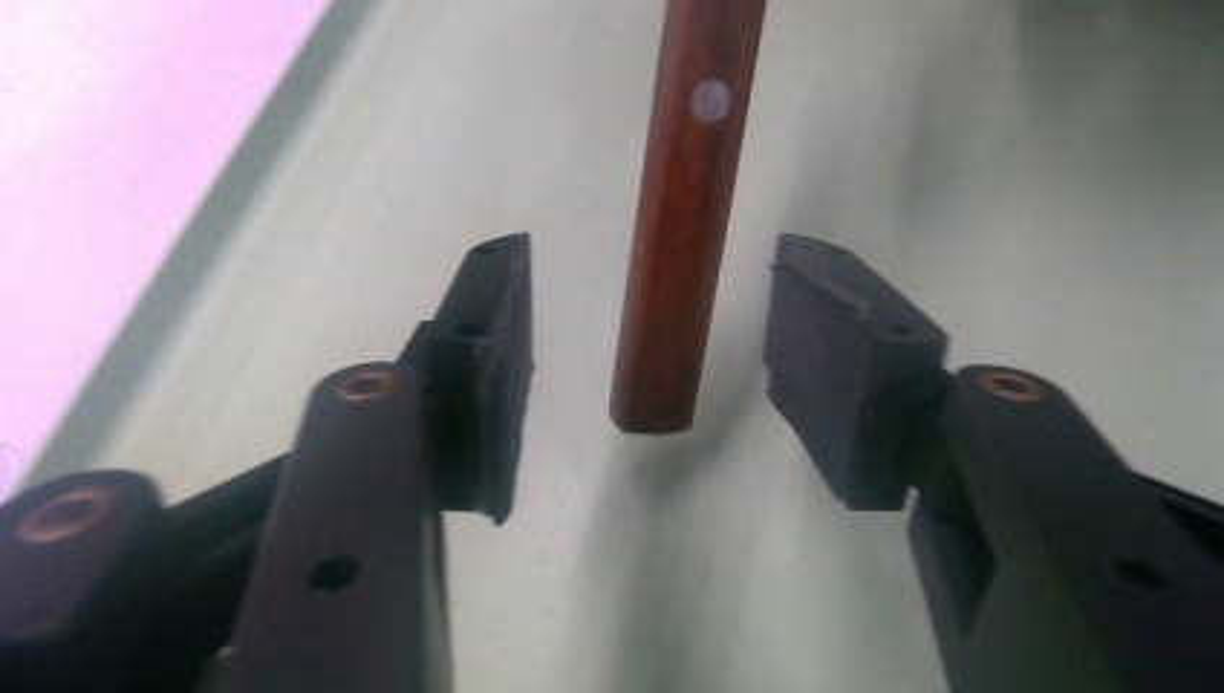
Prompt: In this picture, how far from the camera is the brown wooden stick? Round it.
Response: 4 in

